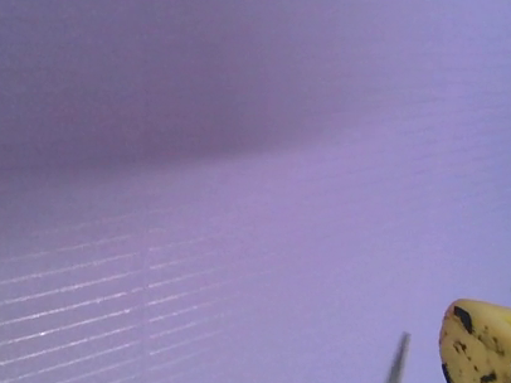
How far is the paper box near 225,121 displaced sideways from the gripper fingers? Use centimetres.
right by 0.6 cm
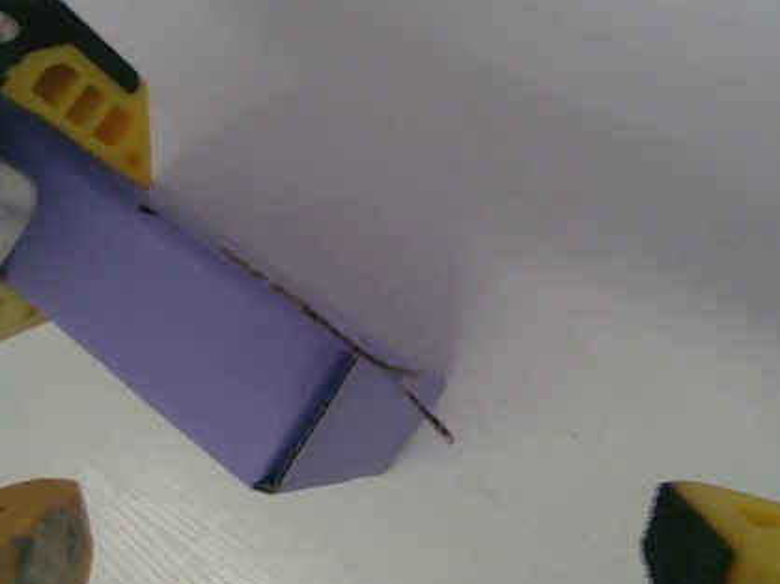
How far is the paper box near 191,323 displaced sideways from the gripper fingers? Use centimetres.
left by 3.8 cm
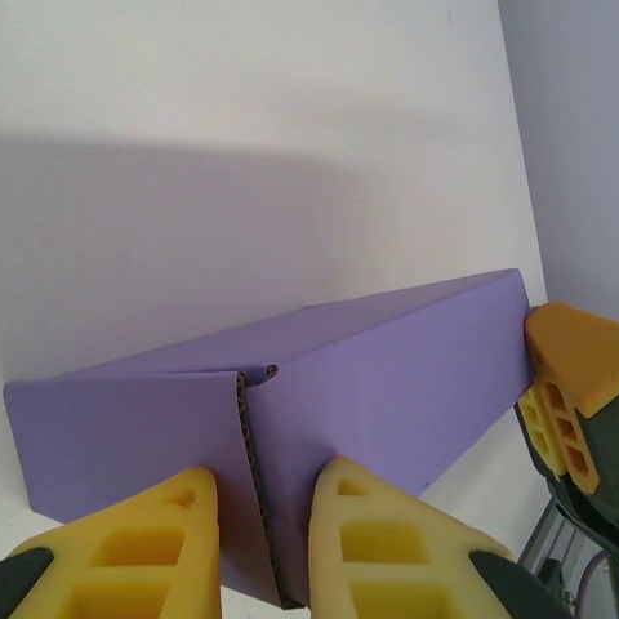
How far is the box near 390,387 displaced sideways from the gripper fingers? Use centimetres.
right by 2.7 cm
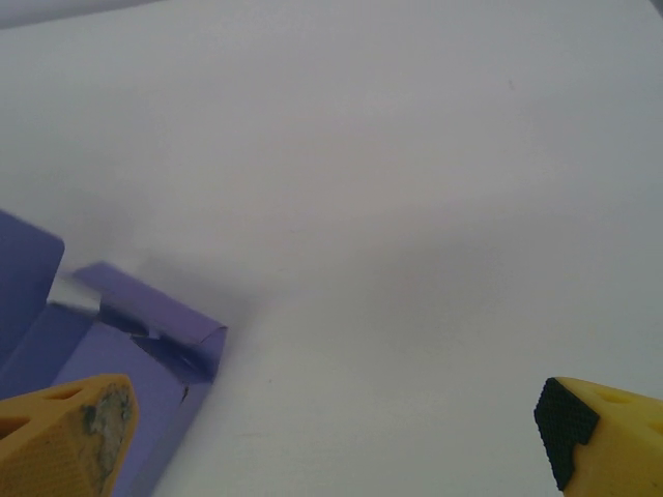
How far is the paper box near 166,316 displaced sideways from the gripper fingers? Use centimetres.
left by 11.3 cm
